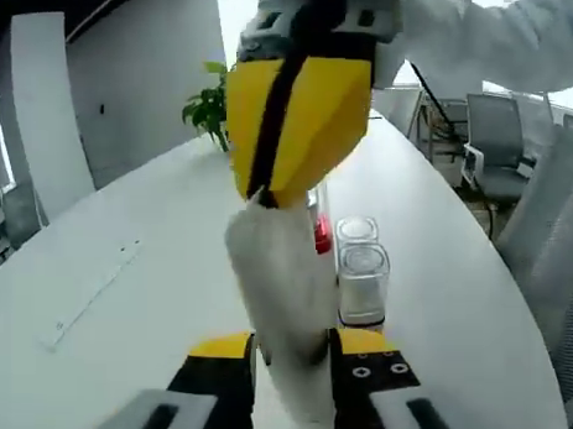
quick q: the spot at pixel <458, 90> farther from cam than the spot at pixel <199, 293>? True or false?
=> True
Relative to the camera, is the spot at pixel <198, 95> farther off than the spot at pixel <275, 71>? True or false?
=> True
Can you tell how far the spot at pixel <484, 115> is from the camera?
=> Around 49.0 inches
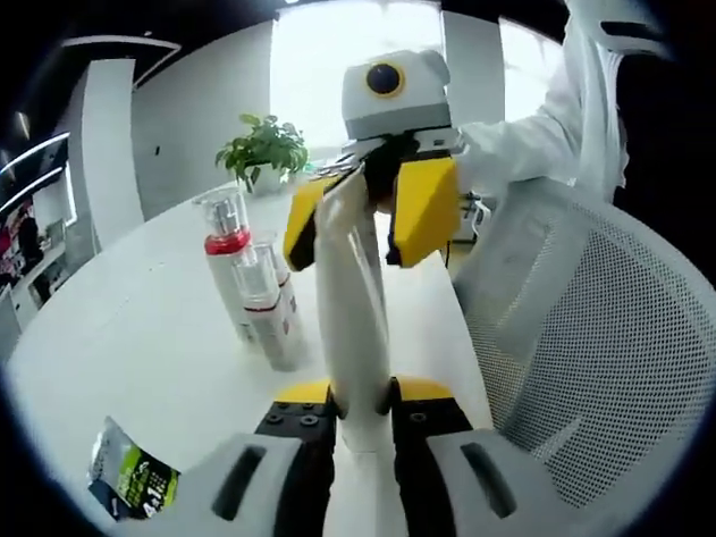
quick q: the spot at pixel <489, 450> farther from cam than the spot at pixel <205, 326>? True or false?
=> False
Relative to the camera, is the spot at pixel <537, 237> farther off than the spot at pixel <337, 136>? True or false?
=> False
Can you tell how far the spot at pixel <268, 342> is from the camera?
=> Around 7.4 inches
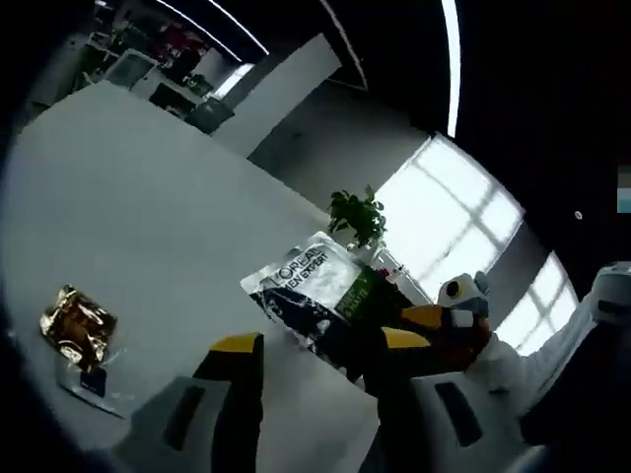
quick q: the spot at pixel <312, 360> farther from cam than the spot at pixel <436, 244>? True or false?
=> False
Relative to the camera, is the spot at pixel <169, 95> farther off than the spot at pixel <386, 180>? True or false?
=> False
Can you tell how far the spot at pixel <431, 153> is from the camera?
=> Around 95.4 inches
